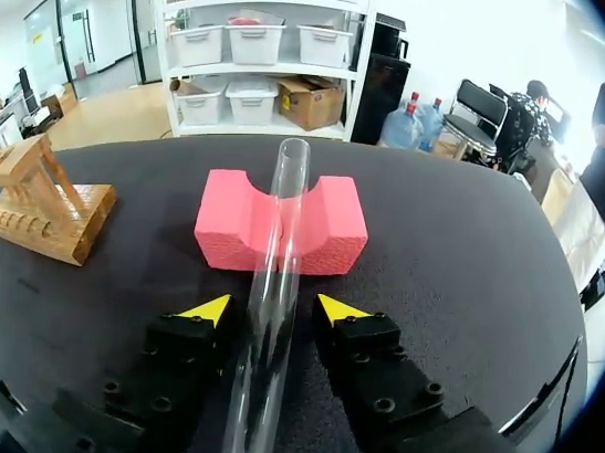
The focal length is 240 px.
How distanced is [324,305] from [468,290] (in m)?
0.122

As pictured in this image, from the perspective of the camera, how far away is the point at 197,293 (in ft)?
0.375

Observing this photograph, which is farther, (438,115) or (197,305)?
(438,115)

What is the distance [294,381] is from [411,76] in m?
2.107

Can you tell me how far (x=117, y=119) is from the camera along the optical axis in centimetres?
163.8

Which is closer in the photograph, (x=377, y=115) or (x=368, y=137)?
(x=377, y=115)

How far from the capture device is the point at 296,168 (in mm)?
122

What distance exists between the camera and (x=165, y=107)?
1801 millimetres

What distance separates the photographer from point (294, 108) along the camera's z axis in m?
1.316

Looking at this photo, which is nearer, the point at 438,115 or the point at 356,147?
the point at 356,147

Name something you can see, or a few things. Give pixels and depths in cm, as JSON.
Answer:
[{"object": "test tube", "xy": [279, 232], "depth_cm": 11.3}, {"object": "pink foam block", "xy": [330, 232], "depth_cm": 10.4}]

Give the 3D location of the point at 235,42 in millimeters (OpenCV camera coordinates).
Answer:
(-317, -923, 867)

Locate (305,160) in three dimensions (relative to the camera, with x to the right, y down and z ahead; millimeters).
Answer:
(2, -37, 127)

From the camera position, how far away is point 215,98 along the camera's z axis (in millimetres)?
1165

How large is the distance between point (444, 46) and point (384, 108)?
0.894 metres

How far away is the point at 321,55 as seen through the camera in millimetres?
1021

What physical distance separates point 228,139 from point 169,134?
173.9cm

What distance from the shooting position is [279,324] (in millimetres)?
92
